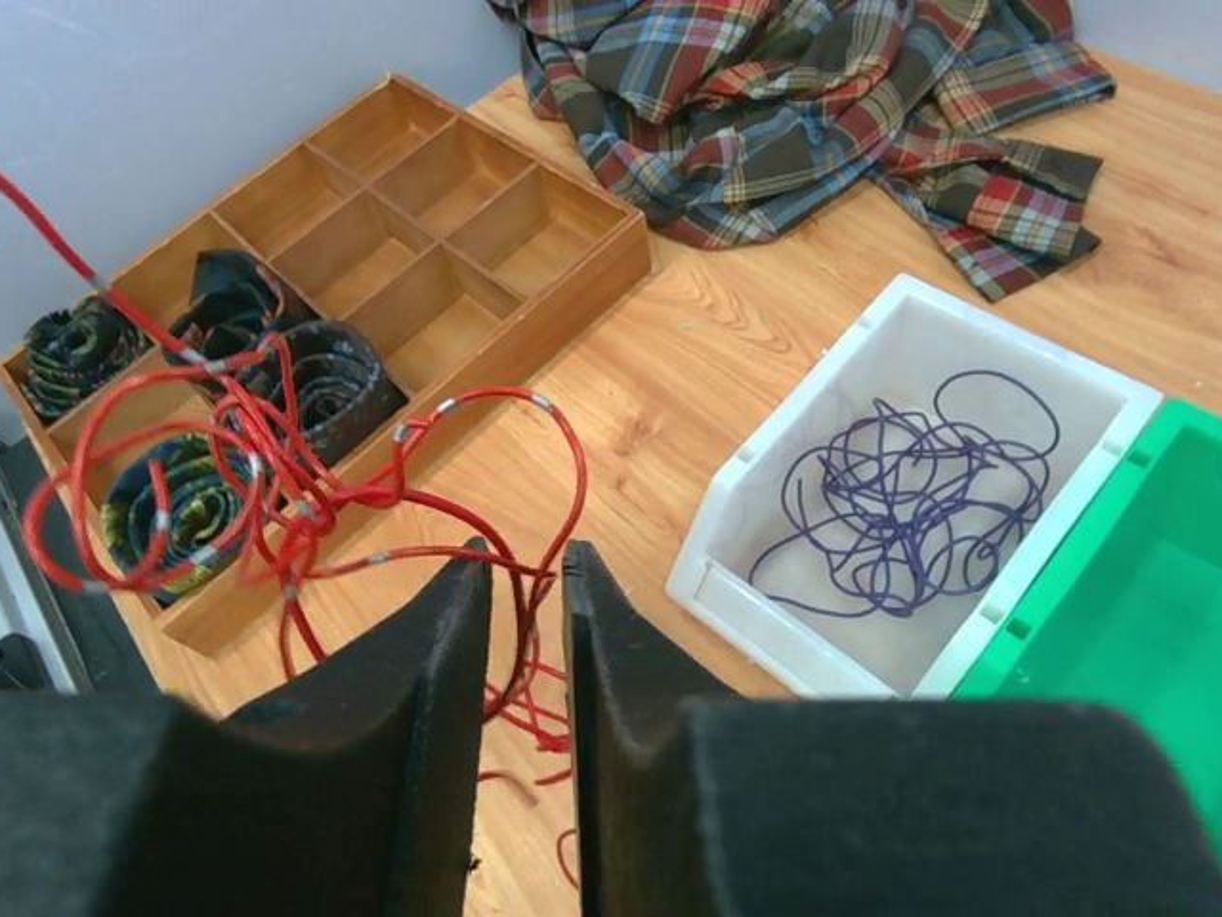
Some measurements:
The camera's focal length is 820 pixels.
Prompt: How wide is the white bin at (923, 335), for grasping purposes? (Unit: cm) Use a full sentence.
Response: Width-wise, the white bin at (923, 335) comes in at 11.8 centimetres.

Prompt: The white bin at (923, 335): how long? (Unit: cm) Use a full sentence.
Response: The longest visible dimension of the white bin at (923, 335) is 18.4 centimetres.

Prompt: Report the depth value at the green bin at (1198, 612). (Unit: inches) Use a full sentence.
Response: The green bin at (1198, 612) lies at roughly 14.0 inches from the camera.

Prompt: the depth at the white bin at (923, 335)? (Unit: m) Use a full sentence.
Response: Relative to the camera, the white bin at (923, 335) sits at a depth of 0.385 metres.

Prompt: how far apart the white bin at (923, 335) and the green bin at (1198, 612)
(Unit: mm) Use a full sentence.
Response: The distance of the white bin at (923, 335) from the green bin at (1198, 612) is about 168 millimetres.

